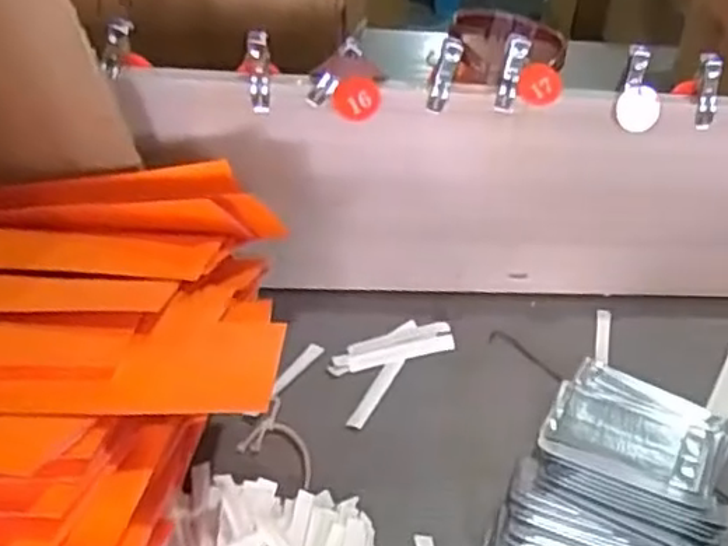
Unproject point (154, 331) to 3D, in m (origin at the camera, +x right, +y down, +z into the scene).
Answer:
(-0.116, 0.032, 0.483)

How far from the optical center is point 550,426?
0.607 meters

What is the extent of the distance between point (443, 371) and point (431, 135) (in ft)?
0.625

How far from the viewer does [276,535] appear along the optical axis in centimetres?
53.1

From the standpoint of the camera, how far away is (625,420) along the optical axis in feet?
1.951

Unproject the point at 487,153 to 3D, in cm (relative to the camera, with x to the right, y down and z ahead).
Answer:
(9.8, -9.4, 63.3)

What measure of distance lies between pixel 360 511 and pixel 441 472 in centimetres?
6.9

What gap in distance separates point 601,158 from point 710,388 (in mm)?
209

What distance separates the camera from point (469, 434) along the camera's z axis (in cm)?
61.5

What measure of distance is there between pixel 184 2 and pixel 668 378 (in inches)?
21.95

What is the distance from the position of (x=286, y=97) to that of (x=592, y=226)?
10.88 inches

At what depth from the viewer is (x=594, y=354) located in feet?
2.206

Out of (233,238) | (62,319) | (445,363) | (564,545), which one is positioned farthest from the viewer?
(445,363)

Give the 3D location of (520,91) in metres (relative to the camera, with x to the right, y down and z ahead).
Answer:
(0.119, -0.138, 0.607)

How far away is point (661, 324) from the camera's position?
70.7 centimetres

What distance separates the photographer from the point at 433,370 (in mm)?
666

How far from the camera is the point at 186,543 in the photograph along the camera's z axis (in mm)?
538

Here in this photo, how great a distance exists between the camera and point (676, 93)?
0.608 meters

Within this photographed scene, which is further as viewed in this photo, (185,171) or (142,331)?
(185,171)

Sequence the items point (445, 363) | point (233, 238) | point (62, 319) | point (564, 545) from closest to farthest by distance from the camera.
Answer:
point (62, 319) < point (564, 545) < point (233, 238) < point (445, 363)

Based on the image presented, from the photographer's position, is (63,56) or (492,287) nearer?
(63,56)

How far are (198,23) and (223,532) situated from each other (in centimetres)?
48.7

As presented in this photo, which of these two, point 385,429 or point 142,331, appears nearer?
point 142,331
